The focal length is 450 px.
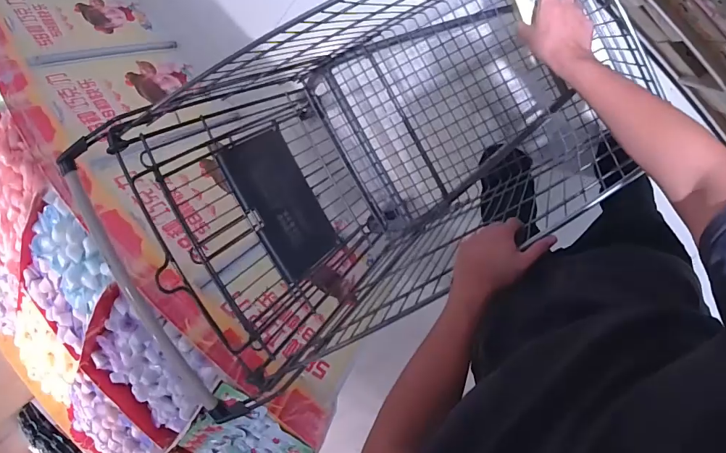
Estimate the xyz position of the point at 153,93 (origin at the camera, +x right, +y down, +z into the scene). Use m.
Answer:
(-0.683, -0.387, 1.263)

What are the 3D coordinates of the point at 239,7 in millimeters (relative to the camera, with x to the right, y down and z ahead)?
(-456, -726, 1363)

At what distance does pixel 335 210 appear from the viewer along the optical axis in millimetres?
909

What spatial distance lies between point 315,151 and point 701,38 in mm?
818

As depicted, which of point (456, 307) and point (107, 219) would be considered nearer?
point (456, 307)

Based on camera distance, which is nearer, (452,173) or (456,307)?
(456,307)

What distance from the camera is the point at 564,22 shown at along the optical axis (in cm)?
46.6

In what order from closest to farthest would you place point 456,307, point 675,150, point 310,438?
point 675,150 → point 456,307 → point 310,438

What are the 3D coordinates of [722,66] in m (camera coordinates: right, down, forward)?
(0.693, -0.294, 0.613)

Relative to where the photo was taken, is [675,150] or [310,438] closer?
[675,150]

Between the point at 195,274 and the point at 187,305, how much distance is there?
11.6cm

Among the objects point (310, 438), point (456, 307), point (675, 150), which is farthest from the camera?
point (310, 438)

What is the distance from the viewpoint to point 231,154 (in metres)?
0.759

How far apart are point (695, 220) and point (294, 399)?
2.764 ft

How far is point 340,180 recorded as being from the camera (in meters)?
0.943

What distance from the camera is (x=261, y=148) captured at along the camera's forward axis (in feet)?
2.638

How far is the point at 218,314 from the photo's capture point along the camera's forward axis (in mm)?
949

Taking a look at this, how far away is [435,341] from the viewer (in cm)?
46.9

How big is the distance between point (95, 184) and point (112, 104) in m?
0.317

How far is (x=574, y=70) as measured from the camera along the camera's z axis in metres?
0.434

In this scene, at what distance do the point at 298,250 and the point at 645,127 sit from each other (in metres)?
0.613

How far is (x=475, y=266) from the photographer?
0.526 metres

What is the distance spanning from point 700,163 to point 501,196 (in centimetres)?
48.9
